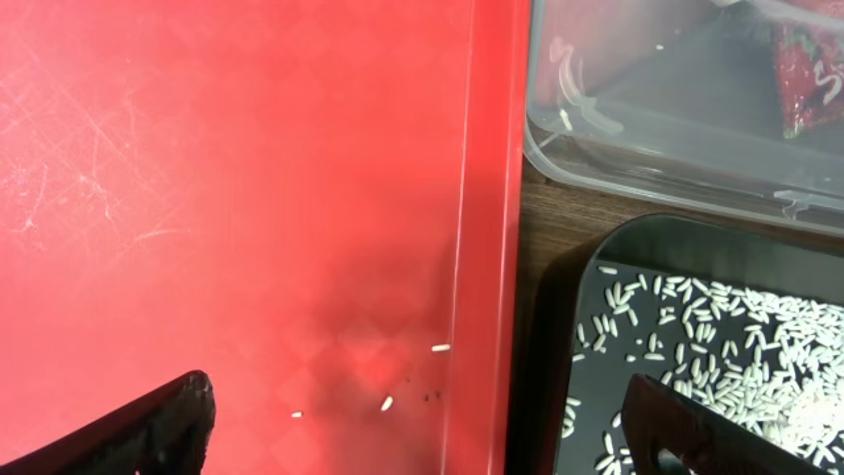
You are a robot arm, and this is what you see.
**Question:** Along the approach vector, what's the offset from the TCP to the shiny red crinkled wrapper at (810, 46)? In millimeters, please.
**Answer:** About 116 millimeters along the axis.

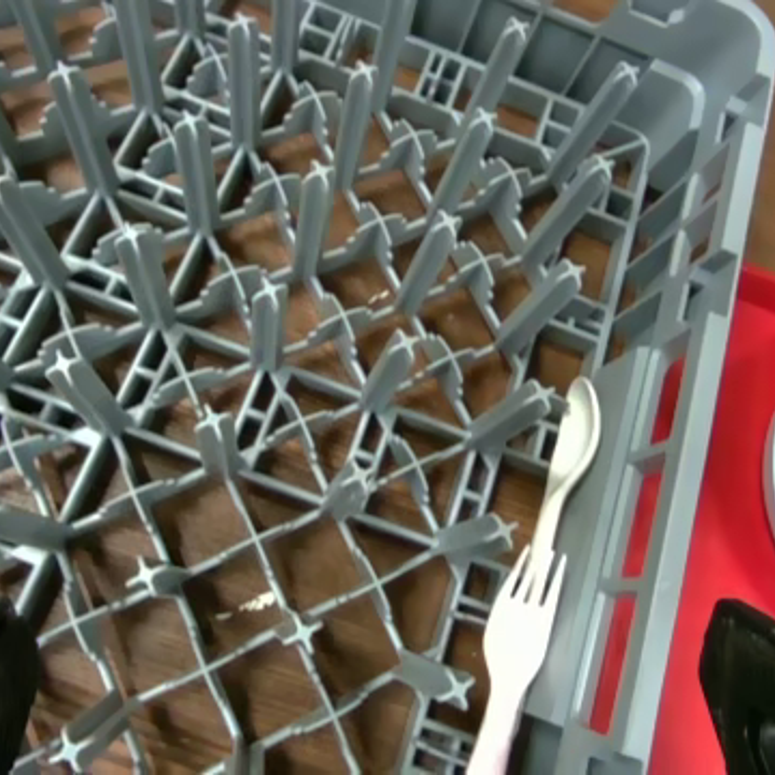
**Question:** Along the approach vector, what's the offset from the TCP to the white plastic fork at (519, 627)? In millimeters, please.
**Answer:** About 136 millimeters along the axis.

